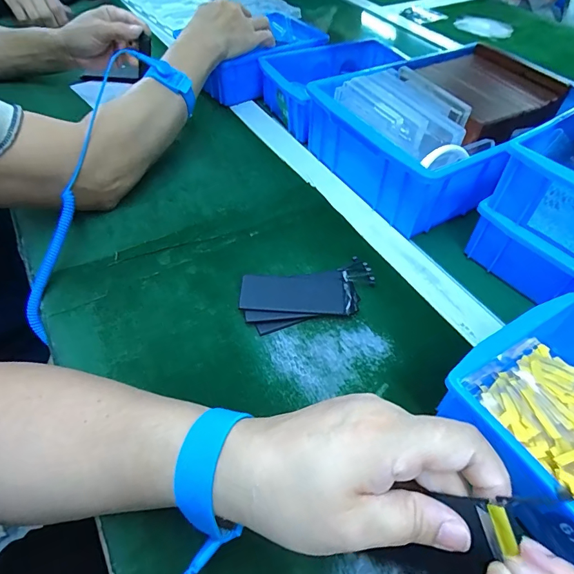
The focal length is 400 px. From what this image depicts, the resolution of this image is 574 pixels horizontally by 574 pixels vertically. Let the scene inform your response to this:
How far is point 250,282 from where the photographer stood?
1.133 feet

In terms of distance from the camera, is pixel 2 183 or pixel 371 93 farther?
pixel 371 93

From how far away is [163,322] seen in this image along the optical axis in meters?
0.330

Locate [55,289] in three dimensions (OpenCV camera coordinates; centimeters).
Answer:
(-20.5, 0.3, 34.9)

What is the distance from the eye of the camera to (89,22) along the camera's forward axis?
0.511 meters

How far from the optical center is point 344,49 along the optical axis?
592 mm

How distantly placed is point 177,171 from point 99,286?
0.613 feet

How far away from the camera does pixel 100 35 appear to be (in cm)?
51.7

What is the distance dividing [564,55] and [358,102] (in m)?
0.656

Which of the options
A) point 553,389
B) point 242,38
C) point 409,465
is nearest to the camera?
point 409,465

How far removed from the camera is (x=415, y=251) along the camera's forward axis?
0.396 m

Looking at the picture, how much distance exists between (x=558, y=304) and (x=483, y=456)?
17.5 centimetres

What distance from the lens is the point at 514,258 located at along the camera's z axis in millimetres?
357

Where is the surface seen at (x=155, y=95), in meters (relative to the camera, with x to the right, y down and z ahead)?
(-0.134, -0.194, 0.400)

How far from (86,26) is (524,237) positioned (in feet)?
1.897

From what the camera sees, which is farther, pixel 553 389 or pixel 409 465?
pixel 553 389

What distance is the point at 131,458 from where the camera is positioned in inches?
7.43

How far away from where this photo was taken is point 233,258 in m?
0.382

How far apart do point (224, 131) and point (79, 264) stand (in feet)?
0.898

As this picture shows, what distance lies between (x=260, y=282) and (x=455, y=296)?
18.0 centimetres

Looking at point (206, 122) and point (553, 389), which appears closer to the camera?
point (553, 389)

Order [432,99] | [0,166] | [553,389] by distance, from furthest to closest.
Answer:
[432,99], [0,166], [553,389]

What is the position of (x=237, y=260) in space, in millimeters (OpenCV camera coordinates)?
(-48, -26, 382)
